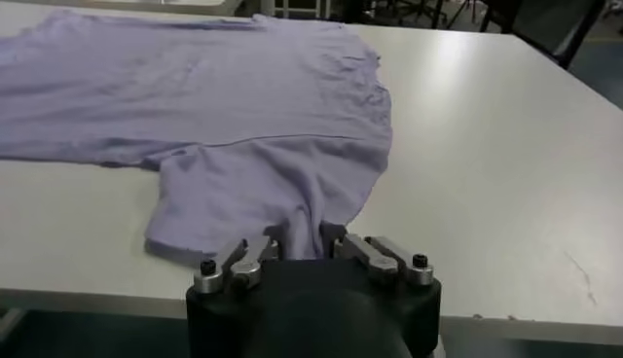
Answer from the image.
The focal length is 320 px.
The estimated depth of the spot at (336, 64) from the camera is 446 millimeters.
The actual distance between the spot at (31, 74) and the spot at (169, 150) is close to 272 millimeters.
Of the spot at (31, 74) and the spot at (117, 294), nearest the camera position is the spot at (117, 294).
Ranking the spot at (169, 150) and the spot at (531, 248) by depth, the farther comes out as the spot at (169, 150).
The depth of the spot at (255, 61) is 452 millimeters.
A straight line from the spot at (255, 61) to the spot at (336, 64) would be 113 millimeters long.
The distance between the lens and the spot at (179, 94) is 376 millimeters.
